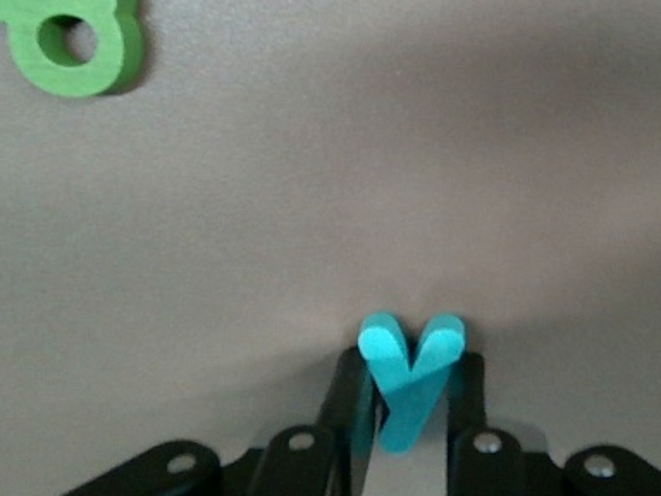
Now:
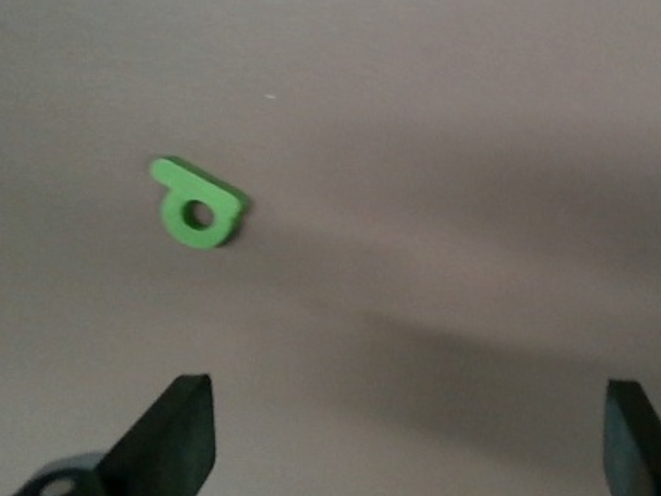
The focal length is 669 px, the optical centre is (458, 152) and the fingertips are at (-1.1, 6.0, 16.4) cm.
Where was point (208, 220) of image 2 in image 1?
[90, 42]
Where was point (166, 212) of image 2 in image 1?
[19, 58]
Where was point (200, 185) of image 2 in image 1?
out of view
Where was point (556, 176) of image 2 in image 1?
out of view
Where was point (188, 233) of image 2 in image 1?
[64, 75]
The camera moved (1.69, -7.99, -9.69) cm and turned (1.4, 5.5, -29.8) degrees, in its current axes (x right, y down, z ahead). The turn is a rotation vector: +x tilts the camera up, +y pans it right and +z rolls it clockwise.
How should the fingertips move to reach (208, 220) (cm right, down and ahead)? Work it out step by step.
Match in image 1: (90, 42)
Lens distortion: small
Corrected for the turn = (90, 42) rotated by (-1.4, -5.5, 29.8) degrees = (114, -140)
Disparity in y = -140 - 220 = -360 px
Pixels from centre = -140 - 152 = -292 px
Depth = (focal length · move down - pixels from centre · move ahead) / disparity = (669 · (-7.99) - (-292) · (-9.69)) / (-360) = (-5345.31 - 2829.48) / (-360) = -8174.79 / (-360) = 22.7 cm
Right of the camera = (x - centre x) · depth / focal length = (208 - 458) · 22.7 / 669 = -8.5 cm
Down from the camera = (y - centre y) · depth / focal length = (220 - 152) · 22.7 / 669 = 2.3 cm
Offset = (right, down, depth) - fingertips = (-8.5, 2.3, 22.7) - (-1.1, 6.0, 16.4) = (-7.4, -3.7, 6.3) cm
Would the fingertips close on that exact spot? no
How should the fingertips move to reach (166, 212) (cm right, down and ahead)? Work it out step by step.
Match in image 1: (19, 58)
Lens distortion: small
Corrected for the turn = (19, 58) rotated by (-1.4, -5.5, 29.8) degrees = (37, -166)
Disparity in y = -166 - 212 = -378 px
Pixels from centre = -166 - 152 = -318 px
Depth = (focal length · move down - pixels from centre · move ahead) / disparity = (669 · (-7.99) - (-318) · (-9.69)) / (-378) = (-5345.31 - 3081.42) / (-378) = -8426.73 / (-378) = 22.3 cm
Right of the camera = (x - centre x) · depth / focal length = (166 - 458) · 22.3 / 669 = -9.7 cm
Down from the camera = (y - centre y) · depth / focal length = (212 - 152) · 22.3 / 669 = 2.0 cm
Offset = (right, down, depth) - fingertips = (-9.7, 2.0, 22.3) - (-1.1, 6.0, 16.4) = (-8.6, -4.0, 5.9) cm
Would the fingertips close on that exact spot? no
